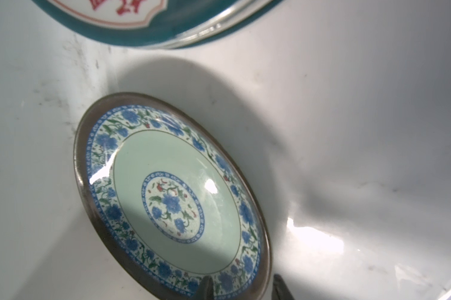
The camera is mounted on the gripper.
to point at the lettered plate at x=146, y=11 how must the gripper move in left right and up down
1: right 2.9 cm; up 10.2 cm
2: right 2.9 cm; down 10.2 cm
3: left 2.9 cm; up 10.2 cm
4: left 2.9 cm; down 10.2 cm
3
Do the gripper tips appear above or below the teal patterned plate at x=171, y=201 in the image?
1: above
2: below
2
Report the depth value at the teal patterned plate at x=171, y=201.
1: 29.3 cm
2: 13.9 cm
2
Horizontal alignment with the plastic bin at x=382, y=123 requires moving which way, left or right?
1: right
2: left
1
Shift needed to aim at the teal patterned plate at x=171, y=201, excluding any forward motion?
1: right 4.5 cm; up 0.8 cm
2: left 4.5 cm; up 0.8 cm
2
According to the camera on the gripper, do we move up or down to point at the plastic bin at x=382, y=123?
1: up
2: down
1
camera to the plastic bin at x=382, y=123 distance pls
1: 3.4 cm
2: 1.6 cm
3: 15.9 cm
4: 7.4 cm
4
